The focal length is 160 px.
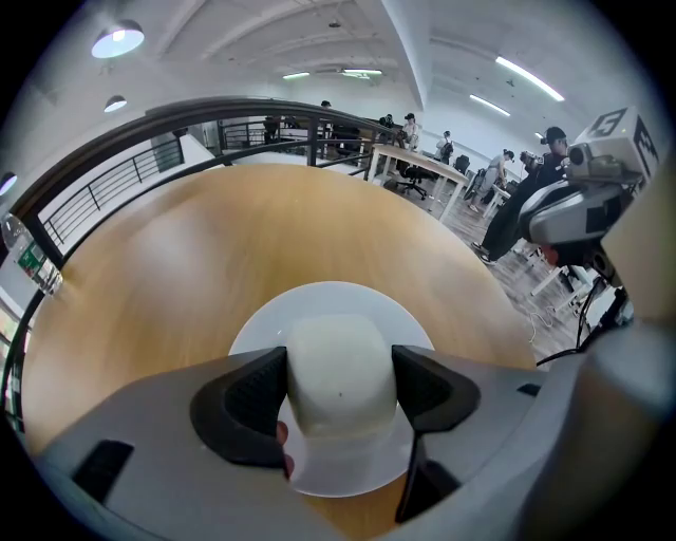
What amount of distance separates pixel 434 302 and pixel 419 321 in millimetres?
34

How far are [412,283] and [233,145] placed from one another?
7639mm

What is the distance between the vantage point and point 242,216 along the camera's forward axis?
209mm

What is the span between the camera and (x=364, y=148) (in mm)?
3186

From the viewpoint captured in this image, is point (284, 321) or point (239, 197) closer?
point (284, 321)

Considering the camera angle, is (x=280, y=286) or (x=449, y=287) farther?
(x=449, y=287)

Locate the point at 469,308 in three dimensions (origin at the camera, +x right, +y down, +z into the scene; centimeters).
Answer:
(15.3, 4.7, 15.1)

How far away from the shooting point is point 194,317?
105 millimetres

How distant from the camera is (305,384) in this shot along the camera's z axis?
6.2 cm

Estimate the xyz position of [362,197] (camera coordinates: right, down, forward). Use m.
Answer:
(0.051, -0.144, 0.304)

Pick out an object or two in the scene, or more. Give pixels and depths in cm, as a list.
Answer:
- round white plate (264, 328): 10.6 cm

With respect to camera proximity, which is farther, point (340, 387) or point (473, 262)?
point (473, 262)

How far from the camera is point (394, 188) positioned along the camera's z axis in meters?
2.715

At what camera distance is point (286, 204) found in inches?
9.58

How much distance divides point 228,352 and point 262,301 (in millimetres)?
49

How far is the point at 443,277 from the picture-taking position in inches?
7.03

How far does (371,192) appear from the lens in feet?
1.082

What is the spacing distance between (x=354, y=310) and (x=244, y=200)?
10.25 inches
